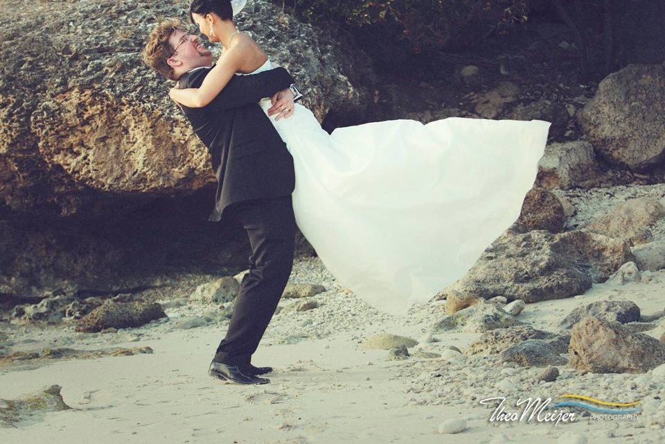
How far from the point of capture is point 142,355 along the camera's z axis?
1023 centimetres

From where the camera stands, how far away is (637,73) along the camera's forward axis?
16679 mm

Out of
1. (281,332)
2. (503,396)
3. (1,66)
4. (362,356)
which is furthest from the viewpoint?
(1,66)

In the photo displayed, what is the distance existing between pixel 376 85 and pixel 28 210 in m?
4.63

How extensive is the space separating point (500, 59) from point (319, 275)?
5.70m

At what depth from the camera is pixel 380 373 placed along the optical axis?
8.30 metres

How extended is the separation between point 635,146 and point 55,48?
19.6ft

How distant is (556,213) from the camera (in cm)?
1414

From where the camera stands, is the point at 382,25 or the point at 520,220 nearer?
the point at 520,220

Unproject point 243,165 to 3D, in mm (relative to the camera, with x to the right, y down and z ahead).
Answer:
(-437, -277, 8115)

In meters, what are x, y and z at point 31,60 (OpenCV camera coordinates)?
(-2.50, -1.34, 13.76)

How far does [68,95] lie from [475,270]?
12.8 feet

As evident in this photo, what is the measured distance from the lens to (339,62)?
15288 millimetres

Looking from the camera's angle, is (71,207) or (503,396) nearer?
(503,396)

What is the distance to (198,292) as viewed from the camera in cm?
1394

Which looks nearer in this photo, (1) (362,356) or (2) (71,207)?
(1) (362,356)

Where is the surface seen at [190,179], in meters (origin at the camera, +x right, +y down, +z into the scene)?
(-1.18, -0.35, 13.68)

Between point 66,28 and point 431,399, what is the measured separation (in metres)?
7.84

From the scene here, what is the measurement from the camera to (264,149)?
321 inches

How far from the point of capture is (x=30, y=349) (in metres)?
11.6

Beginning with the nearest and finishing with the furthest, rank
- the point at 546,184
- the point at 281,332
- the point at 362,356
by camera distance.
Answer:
the point at 362,356
the point at 281,332
the point at 546,184

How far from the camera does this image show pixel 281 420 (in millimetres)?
6825

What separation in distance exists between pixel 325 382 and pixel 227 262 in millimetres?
7599
